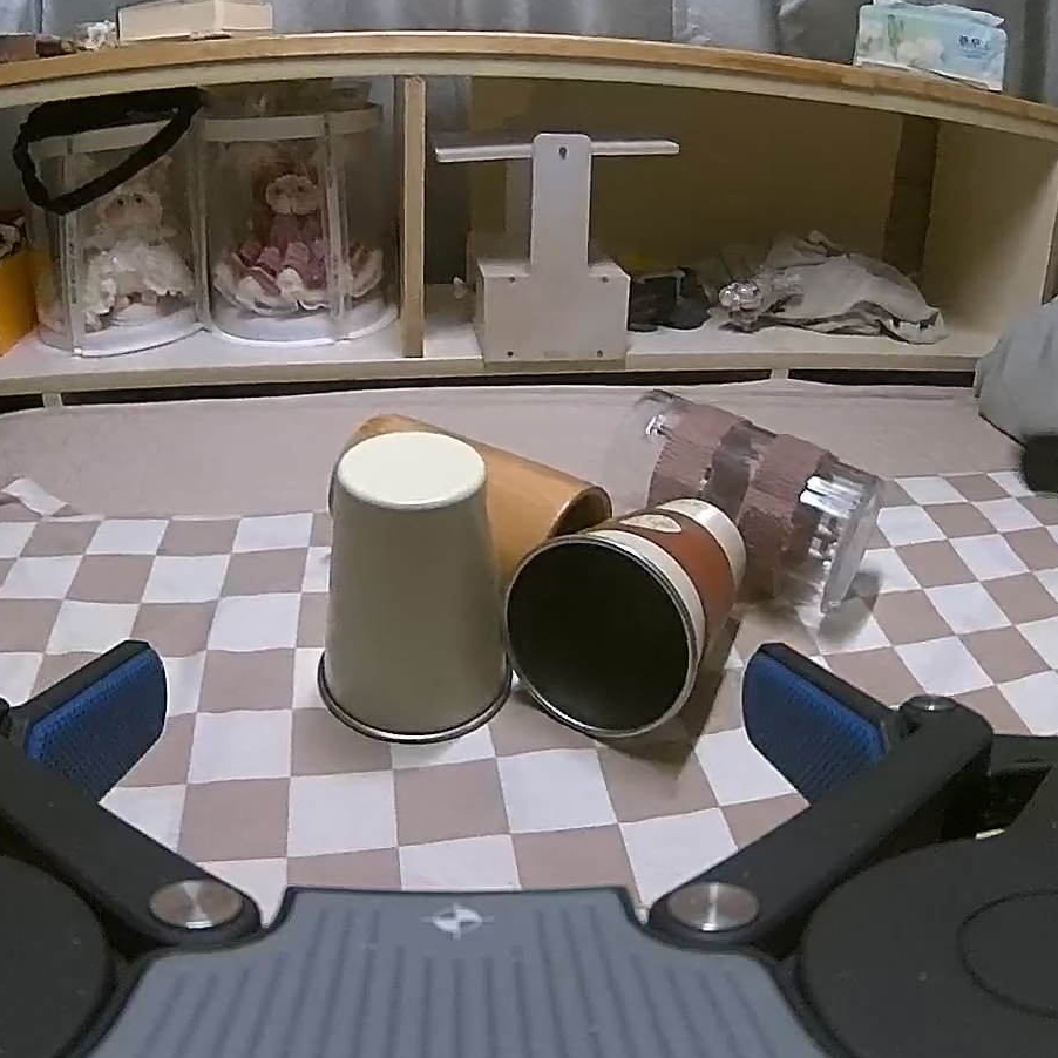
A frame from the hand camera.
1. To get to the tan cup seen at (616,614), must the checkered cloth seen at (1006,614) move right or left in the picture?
left
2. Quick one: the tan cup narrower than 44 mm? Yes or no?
No
